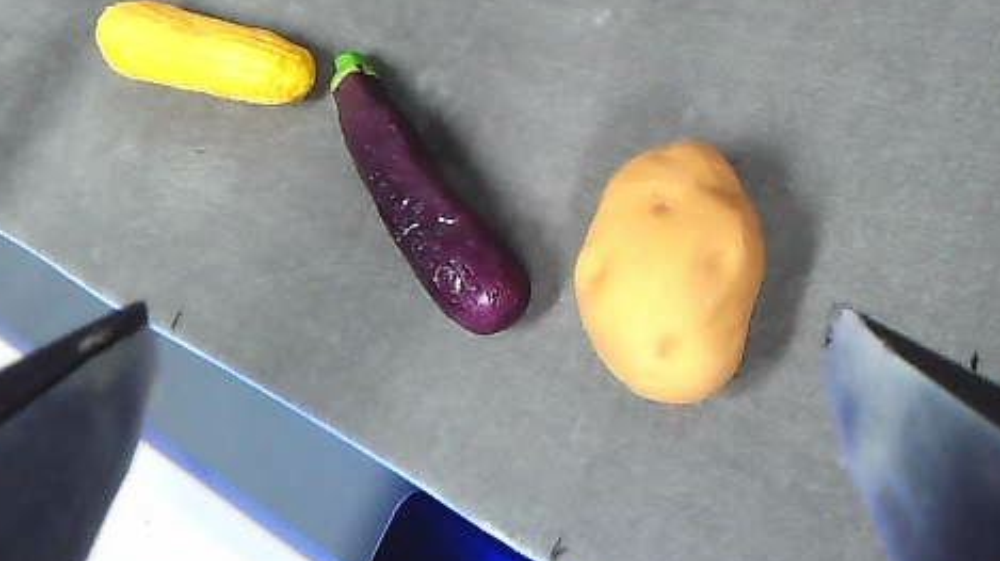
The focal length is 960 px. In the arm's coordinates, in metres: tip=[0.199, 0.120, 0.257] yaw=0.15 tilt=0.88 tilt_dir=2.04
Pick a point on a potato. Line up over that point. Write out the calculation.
Potato: pixel (672, 269)
Going straight down, the gripper lands at: (739, 500)
Gap right in the picture ≈ -0.006 m
Gap up in the picture ≈ 0.068 m
Picture right, in the arm's axes = (cos(yaw), sin(yaw)) = (cos(0.15), sin(0.15)) = (0.989, 0.149)
Picture up, in the arm's axes = (-sin(yaw), cos(yaw)) = (-0.149, 0.989)
Move = gap right * picture right + gap up * picture up = -0.006 * (0.989, 0.149) + 0.068 * (-0.149, 0.989) = (-0.016, 0.066) m
Goal = tip + move = (0.199, 0.120) + (-0.016, 0.066) = (0.183, 0.186) m
Length of the move = sqrt((-0.016)^2 + 0.066^2) = 0.068 m
Lined up to begin with (within 0.02 m)? 0.068 >= 0.02, so no
